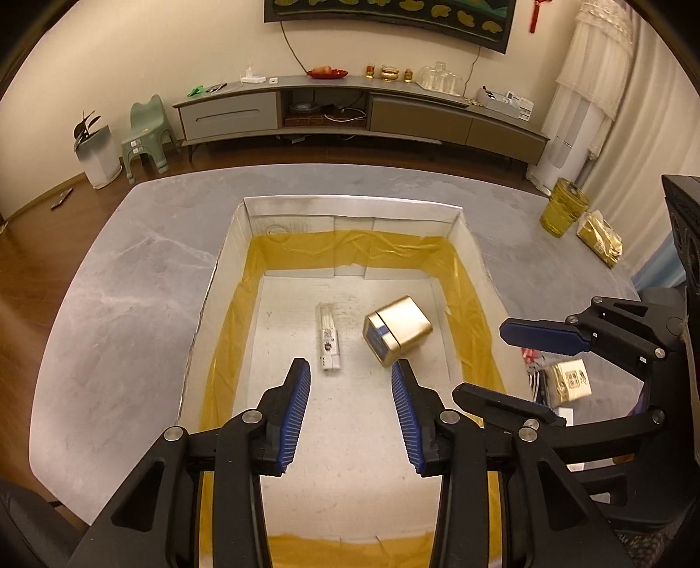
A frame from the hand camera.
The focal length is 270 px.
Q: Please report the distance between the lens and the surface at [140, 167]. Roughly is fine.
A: Depth: 55 inches.
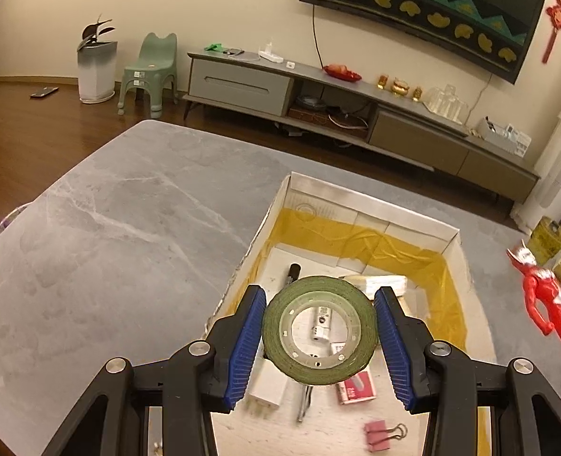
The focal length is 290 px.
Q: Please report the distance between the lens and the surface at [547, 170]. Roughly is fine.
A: Depth: 50 inches.
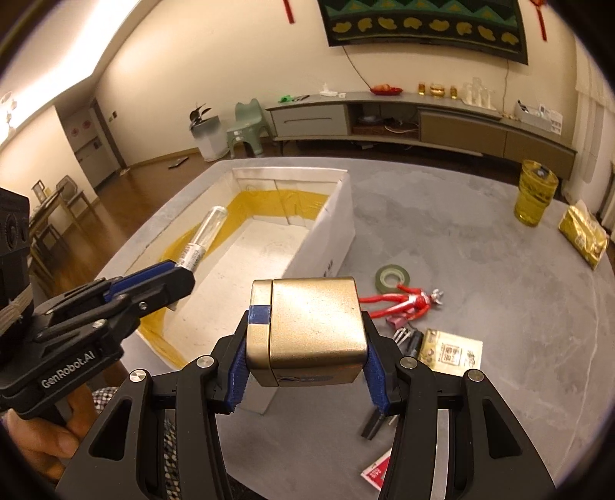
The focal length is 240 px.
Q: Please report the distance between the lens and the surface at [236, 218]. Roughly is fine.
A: Depth: 17 inches.
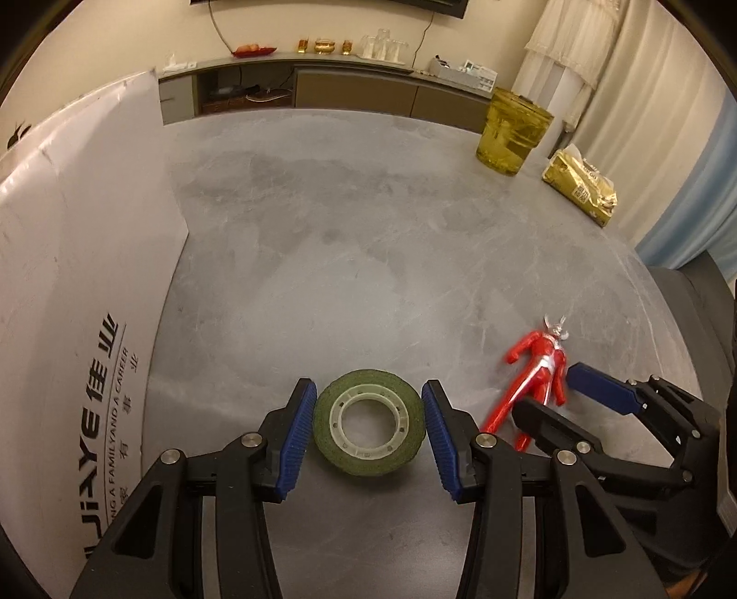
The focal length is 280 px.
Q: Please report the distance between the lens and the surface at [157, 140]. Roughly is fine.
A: Depth: 4 inches.
